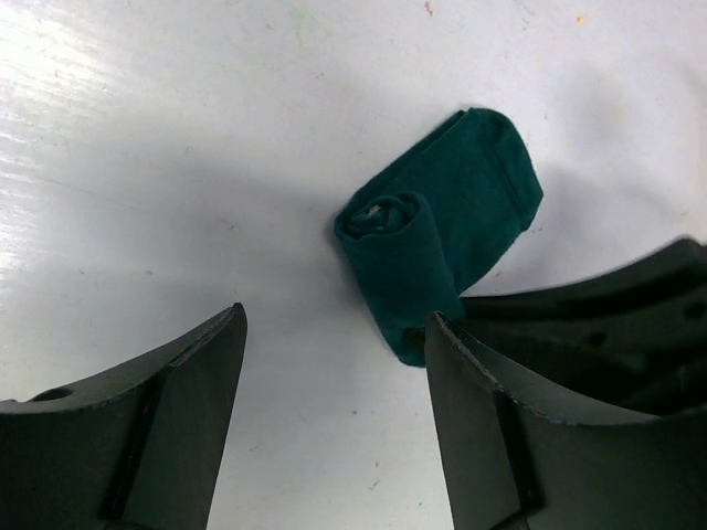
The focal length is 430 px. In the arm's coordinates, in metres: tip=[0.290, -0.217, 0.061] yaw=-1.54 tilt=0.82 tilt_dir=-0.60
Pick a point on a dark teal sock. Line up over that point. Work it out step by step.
Dark teal sock: at (418, 262)
Spot straight below the gripper: (277, 282)
Error right in the picture ≈ 0.051 m
Error up in the picture ≈ 0.010 m
Picture right, in the arm's axes = (cos(yaw), sin(yaw)) = (cos(-1.54), sin(-1.54)) = (0.031, -1.000)
Picture up, in the arm's axes = (-sin(yaw), cos(yaw)) = (1.000, 0.031)
Move = error right × picture right + error up × picture up = 0.051 × (0.031, -1.000) + 0.010 × (1.000, 0.031) = (0.012, -0.051) m
New position = tip + move = (0.290, -0.217) + (0.012, -0.051) = (0.302, -0.268) m
Distance to move = √(0.012² + (-0.051)²) = 0.052 m
Lined up before the move (within 0.02 m)? 0.052 ≥ 0.02, so no
